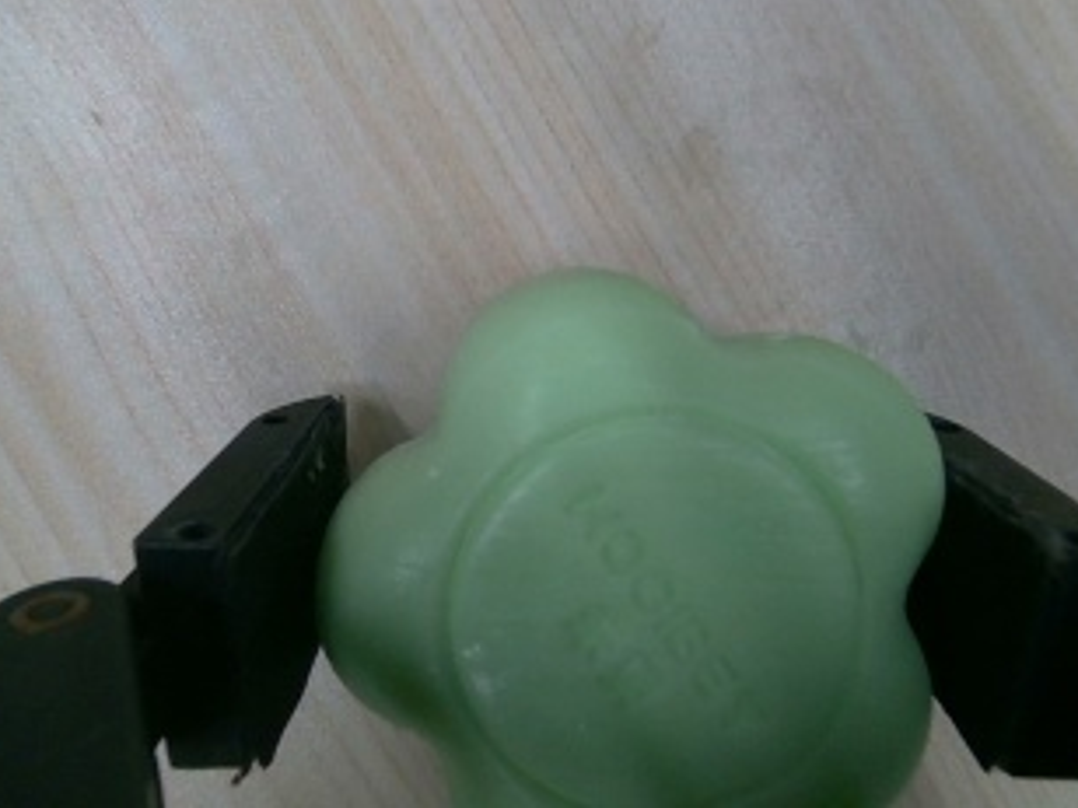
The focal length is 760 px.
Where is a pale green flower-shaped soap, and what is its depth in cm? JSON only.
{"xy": [621, 561], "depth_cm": 6.2}
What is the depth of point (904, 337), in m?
0.10
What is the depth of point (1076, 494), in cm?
10.6
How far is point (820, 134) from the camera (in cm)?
10.1
